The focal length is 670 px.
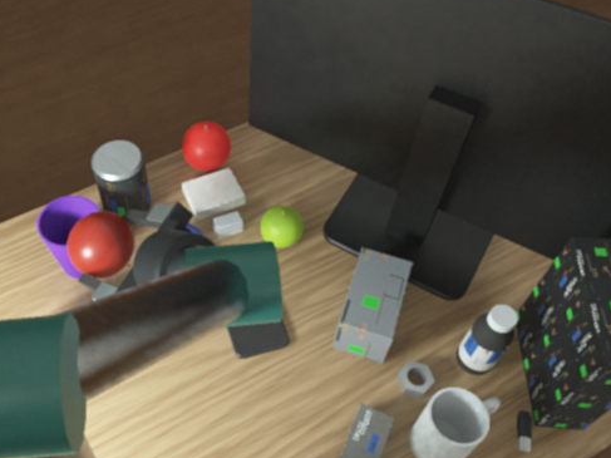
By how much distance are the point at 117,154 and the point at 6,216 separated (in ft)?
4.009

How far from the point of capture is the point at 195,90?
7.630ft

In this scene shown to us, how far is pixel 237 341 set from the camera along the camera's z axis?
884 millimetres

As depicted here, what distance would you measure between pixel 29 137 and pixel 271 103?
1475 mm

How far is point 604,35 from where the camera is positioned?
2.198ft

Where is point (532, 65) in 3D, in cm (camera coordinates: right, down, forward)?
(23.2, -16.9, 72.7)

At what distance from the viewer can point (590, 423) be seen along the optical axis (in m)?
0.852

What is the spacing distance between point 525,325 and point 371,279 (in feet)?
0.690

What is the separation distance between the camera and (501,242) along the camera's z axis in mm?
1026

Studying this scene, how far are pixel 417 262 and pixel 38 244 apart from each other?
1.811ft

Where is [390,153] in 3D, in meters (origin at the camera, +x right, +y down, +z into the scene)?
(0.112, -0.101, 0.919)

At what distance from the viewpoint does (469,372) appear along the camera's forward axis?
0.897 meters

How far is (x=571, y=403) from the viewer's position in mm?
803

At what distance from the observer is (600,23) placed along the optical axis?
2.174 ft

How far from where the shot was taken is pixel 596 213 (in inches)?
32.74

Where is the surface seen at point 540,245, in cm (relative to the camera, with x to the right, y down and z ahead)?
(30.0, 2.1, 91.3)

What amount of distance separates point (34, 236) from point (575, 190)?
2.386 ft
